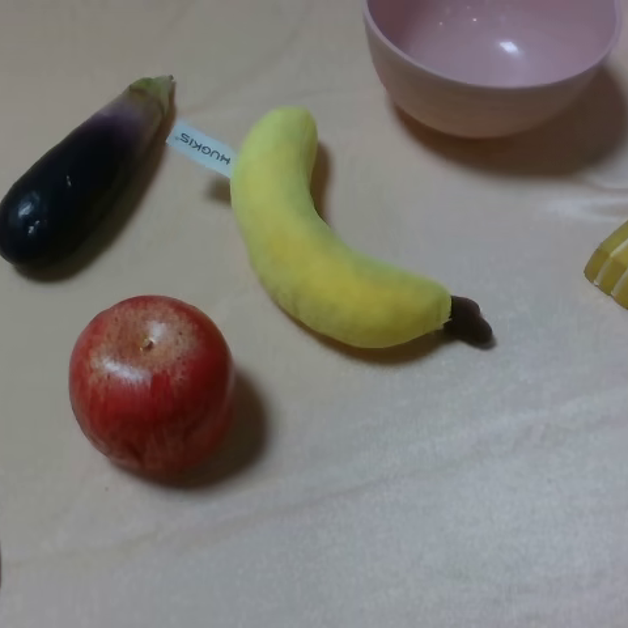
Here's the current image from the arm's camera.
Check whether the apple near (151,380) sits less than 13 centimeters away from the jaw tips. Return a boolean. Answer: false
